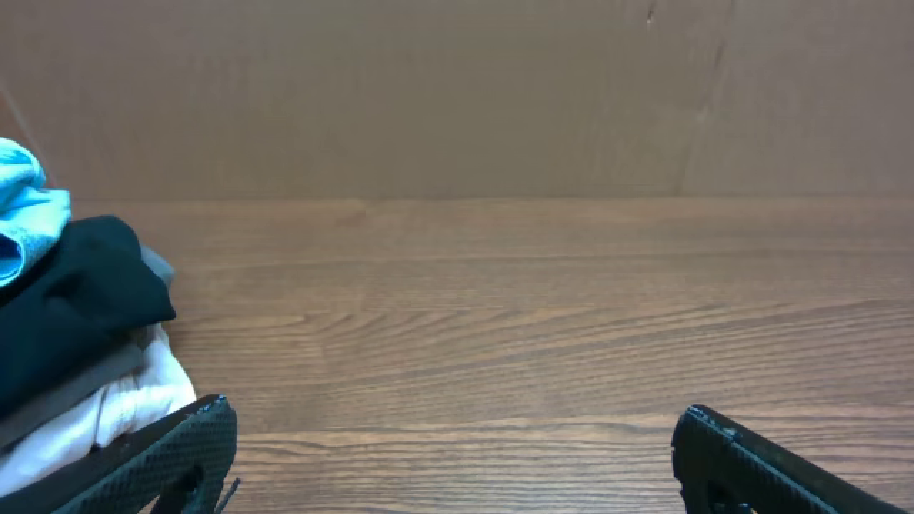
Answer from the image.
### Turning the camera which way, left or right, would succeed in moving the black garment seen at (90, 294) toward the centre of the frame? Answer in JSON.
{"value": "left"}

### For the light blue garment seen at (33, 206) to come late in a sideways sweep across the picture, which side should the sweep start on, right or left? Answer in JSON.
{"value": "right"}

